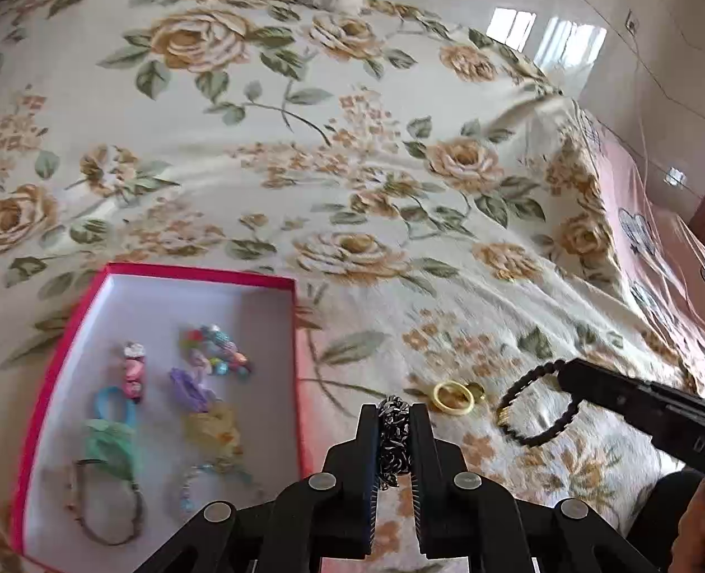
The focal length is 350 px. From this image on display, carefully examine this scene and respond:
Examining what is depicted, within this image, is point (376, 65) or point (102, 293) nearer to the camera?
point (102, 293)

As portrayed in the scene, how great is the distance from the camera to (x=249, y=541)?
59 millimetres

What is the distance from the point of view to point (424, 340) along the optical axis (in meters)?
0.380

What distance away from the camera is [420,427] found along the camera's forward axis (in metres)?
0.098

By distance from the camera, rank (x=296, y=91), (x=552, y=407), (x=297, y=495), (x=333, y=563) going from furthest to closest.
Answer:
(x=296, y=91) → (x=552, y=407) → (x=333, y=563) → (x=297, y=495)

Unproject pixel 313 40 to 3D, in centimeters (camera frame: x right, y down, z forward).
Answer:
(-8.5, -46.1, 53.2)

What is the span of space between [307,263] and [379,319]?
121mm

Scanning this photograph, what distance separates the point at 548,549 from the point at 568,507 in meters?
0.011

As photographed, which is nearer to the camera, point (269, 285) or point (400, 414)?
point (400, 414)

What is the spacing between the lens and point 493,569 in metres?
0.042

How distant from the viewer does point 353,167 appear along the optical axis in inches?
25.92

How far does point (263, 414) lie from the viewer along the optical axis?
10.82 inches

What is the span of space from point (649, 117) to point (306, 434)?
172.7 centimetres

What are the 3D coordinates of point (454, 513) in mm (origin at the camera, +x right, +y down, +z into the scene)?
(22, 50, 64)

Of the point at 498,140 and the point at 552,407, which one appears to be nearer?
the point at 552,407

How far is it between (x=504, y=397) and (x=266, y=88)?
599 mm

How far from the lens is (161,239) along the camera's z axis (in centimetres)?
43.6

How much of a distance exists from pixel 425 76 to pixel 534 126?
1.025 feet

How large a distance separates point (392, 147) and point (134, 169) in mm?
491

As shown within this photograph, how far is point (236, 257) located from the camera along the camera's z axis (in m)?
0.428

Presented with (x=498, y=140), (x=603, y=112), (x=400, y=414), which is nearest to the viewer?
(x=400, y=414)

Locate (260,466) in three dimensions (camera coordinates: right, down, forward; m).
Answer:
(-0.075, 0.136, 0.239)

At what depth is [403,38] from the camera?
0.605 metres
